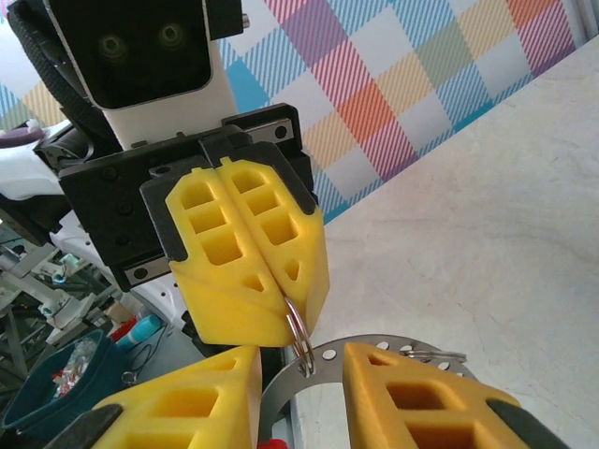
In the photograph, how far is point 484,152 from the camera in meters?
0.589

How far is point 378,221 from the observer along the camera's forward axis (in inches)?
24.84

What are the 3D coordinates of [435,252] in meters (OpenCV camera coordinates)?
(0.189, 0.035, 0.494)

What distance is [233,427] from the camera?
6.1 cm

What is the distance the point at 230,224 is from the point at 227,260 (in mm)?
11

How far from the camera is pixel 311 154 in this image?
0.731m

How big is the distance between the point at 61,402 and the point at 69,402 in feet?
0.044

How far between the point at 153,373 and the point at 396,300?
0.503 metres

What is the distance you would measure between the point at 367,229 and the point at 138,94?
53.6 cm

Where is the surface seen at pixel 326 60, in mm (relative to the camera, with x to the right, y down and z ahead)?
(56, -297, 657)

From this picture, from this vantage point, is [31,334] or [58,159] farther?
[31,334]

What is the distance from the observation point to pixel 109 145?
0.760ft

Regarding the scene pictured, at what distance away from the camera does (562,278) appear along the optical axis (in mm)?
361

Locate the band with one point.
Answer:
(276, 442)

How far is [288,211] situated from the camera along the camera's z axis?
0.118m

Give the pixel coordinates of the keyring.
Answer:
[298, 329]

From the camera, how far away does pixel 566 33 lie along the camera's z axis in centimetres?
68.5

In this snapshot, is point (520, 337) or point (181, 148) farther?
point (520, 337)

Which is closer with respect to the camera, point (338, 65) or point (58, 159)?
point (58, 159)
